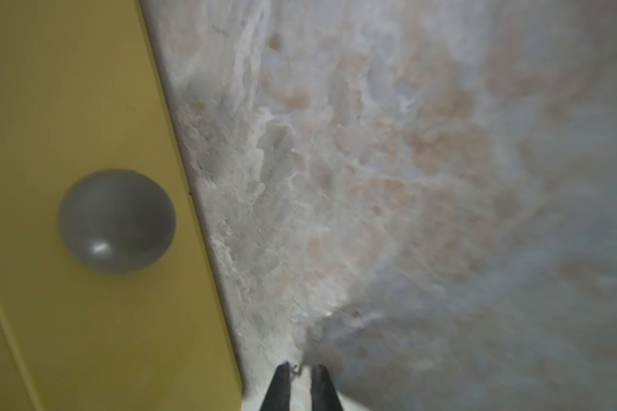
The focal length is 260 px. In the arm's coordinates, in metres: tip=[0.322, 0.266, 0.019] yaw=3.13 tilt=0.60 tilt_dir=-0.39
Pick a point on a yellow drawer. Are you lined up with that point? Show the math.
Yellow drawer: at (71, 120)
Going straight down, the gripper lands at: (316, 370)
Error right in the picture ≈ -0.068 m
Error up in the picture ≈ 0.084 m
Picture right, in the arm's axes = (cos(yaw), sin(yaw)) = (cos(3.13), sin(3.13)) = (-1.000, 0.012)
Picture up, in the arm's axes = (-sin(yaw), cos(yaw)) = (-0.012, -1.000)
Move = error right × picture right + error up × picture up = -0.068 × (-1.000, 0.012) + 0.084 × (-0.012, -1.000) = (0.067, -0.085) m
Goal = tip + move = (0.322, 0.266) + (0.067, -0.085) = (0.389, 0.181) m
Distance to move = √(0.067² + (-0.085)²) = 0.108 m
Lined up (within 0.02 m)? 0.108 ≥ 0.02, so no
